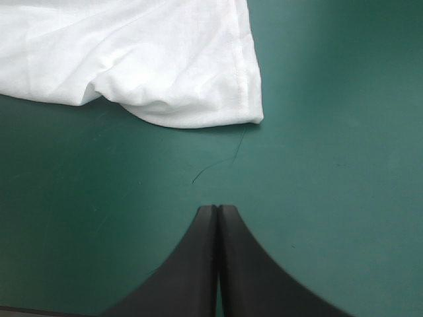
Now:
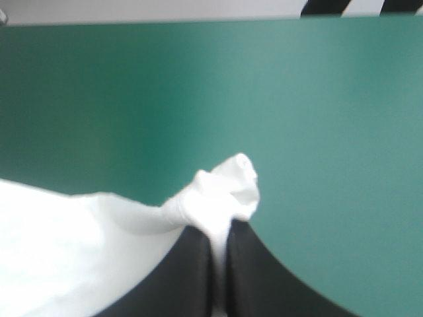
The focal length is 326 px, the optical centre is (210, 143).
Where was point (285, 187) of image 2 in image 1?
out of view
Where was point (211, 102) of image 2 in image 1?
out of view
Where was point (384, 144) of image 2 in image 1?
out of view
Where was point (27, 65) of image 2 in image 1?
out of view
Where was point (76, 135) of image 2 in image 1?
out of view
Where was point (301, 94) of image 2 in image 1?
out of view
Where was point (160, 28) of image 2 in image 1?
out of view
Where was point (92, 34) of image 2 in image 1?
out of view
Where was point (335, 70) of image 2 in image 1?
out of view
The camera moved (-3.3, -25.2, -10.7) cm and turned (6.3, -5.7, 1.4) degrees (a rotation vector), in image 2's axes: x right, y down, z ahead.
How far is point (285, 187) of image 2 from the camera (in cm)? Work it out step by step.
Match in image 1: out of view, so can't triangulate
Depth ≈ 47.8 cm
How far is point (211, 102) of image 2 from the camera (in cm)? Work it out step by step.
Match in image 1: out of view, so can't triangulate
Depth ≈ 57.2 cm
